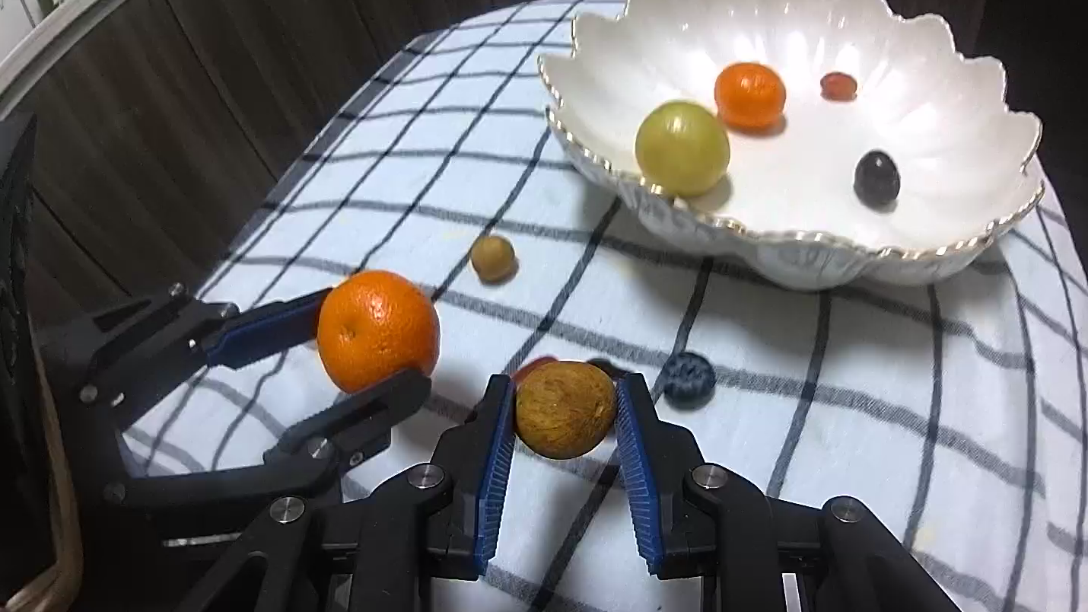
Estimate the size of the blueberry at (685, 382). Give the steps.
True span ≈ 2.2 cm
Endpoints: (676, 405), (698, 354)
Span in the image = √((698 - 676)² + (405 - 354)²) = 56 px
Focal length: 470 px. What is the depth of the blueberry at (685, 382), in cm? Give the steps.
Depth = focal length · true span / span in the image = 470 · 2.2 / 56 = 18.5 cm
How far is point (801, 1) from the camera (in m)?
0.283
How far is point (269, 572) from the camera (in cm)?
4.9
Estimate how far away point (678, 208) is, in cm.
15.5
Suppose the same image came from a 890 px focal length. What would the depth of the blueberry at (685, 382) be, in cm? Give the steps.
Depth = focal length · true span / span in the image = 890 · 2.2 / 56 = 35.0 cm
